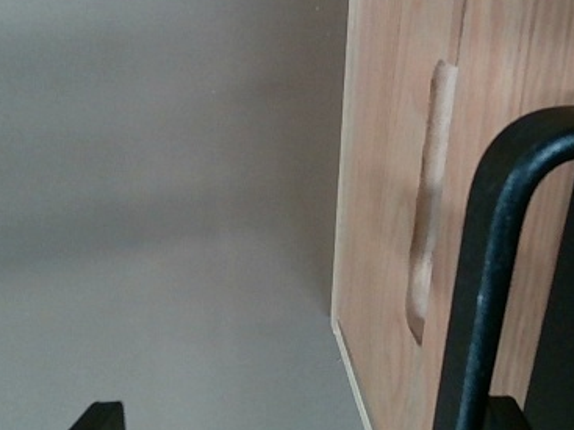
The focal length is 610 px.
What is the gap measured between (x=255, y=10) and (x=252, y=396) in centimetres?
28.4

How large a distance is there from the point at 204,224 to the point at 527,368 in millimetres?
264

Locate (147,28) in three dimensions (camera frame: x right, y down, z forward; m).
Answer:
(-0.077, -0.105, 0.344)

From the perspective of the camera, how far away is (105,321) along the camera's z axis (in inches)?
16.67

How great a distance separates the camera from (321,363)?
469 mm

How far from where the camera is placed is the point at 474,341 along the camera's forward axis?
5.12 inches

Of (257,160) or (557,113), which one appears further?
(257,160)

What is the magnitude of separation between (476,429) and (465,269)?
0.040 meters

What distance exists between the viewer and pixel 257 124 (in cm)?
37.7

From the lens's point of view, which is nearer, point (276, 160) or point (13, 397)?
point (276, 160)

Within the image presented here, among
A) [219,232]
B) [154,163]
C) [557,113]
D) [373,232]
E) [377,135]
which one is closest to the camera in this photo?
[557,113]

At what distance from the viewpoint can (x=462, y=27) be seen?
0.203 meters

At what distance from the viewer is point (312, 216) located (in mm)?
411

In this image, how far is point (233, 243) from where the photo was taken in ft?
1.349

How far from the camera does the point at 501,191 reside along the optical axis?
116 millimetres

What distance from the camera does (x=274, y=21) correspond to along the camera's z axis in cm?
35.0

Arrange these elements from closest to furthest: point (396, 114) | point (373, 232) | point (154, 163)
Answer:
point (396, 114), point (373, 232), point (154, 163)

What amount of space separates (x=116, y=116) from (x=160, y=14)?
6.5cm

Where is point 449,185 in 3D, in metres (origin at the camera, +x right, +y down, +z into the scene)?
(0.062, -0.011, 0.225)

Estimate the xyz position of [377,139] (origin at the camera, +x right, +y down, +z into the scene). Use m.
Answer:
(0.048, -0.040, 0.315)

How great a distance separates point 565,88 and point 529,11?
2.9 cm

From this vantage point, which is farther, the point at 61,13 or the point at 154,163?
the point at 154,163

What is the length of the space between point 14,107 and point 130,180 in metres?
0.075
